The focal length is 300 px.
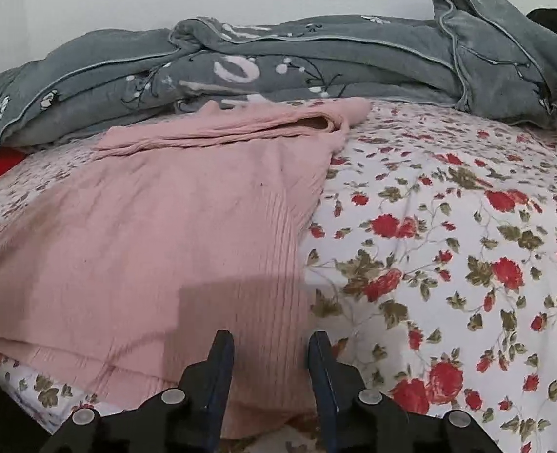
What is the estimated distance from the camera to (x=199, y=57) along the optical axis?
569 millimetres

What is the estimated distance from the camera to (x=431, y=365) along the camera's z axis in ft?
0.392

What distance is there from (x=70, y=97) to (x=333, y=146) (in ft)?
2.324

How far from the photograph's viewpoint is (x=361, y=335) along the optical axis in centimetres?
13.4

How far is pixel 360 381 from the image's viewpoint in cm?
8.1

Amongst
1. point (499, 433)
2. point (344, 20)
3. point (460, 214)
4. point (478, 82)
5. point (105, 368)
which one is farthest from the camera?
point (344, 20)

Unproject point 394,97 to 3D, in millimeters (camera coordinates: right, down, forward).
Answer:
(228, -260, 527)

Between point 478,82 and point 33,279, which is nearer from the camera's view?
point 33,279

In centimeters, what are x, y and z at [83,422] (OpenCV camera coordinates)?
(-5.0, 4.8, 5.2)

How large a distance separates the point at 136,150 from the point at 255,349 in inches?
13.28

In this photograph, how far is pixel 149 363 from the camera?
0.141 meters

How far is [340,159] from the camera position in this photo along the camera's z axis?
9.80 inches

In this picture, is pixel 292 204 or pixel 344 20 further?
pixel 344 20

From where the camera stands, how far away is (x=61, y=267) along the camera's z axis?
0.614 feet

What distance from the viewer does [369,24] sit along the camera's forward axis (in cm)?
54.6

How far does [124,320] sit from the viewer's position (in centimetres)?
15.7

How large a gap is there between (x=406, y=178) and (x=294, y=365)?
15.3cm

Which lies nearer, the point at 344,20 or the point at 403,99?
the point at 403,99

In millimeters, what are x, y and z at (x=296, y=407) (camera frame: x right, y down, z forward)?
(8, 76, 111)

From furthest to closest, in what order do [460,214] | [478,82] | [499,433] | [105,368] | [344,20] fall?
1. [344,20]
2. [478,82]
3. [460,214]
4. [105,368]
5. [499,433]

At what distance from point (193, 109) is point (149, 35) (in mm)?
293

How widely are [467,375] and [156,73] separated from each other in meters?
0.728

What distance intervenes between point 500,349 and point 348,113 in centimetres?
31.4
